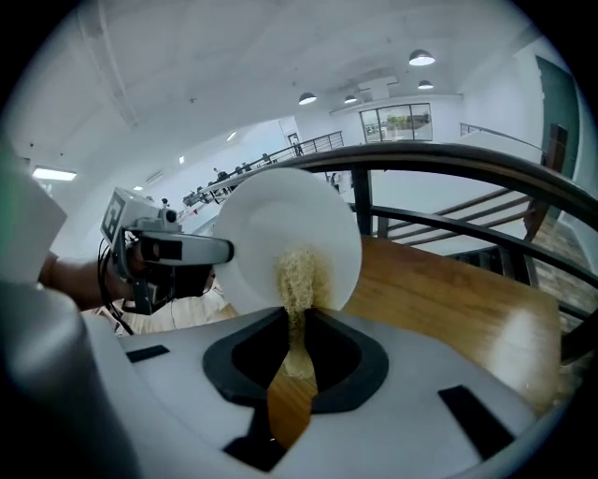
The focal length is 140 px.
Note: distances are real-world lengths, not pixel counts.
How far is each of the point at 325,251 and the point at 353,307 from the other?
0.299 metres

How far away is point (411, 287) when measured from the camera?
29.1 centimetres

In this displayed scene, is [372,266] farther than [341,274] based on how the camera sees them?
Yes

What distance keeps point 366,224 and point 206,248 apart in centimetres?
58.6

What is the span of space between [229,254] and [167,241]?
6.5cm

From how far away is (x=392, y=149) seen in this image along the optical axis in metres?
0.303

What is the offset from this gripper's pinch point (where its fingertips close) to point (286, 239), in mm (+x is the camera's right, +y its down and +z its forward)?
(-1, -52, 15)

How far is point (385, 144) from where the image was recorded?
31.7cm

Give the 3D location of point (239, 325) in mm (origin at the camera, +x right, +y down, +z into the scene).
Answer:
(-33, 52, 73)

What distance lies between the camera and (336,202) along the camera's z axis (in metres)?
0.117

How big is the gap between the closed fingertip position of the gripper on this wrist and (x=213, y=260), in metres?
0.086

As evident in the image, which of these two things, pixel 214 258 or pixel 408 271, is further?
pixel 408 271

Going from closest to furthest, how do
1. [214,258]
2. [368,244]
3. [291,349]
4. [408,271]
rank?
[291,349] → [214,258] → [408,271] → [368,244]

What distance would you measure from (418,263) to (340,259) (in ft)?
1.230

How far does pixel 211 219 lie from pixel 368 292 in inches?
63.33

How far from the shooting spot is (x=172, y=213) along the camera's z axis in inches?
6.38

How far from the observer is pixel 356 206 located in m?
0.552

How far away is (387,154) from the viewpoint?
1.042 feet

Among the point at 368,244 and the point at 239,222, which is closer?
the point at 239,222

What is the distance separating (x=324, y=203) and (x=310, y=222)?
0.020 meters

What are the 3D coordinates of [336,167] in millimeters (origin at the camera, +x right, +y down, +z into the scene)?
(145, -245, 452)

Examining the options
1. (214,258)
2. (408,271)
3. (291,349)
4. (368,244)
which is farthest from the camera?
(368,244)

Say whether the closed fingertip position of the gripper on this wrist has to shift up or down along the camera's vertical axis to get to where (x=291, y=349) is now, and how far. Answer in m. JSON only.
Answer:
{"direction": "down", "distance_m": 0.040}

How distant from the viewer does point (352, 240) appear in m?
0.116

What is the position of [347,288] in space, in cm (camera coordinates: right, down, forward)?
(4.5, 4.4, 11.4)

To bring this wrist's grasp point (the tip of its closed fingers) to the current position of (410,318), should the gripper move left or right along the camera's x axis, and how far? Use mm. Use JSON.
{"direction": "right", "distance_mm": 273}

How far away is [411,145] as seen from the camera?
0.267 m
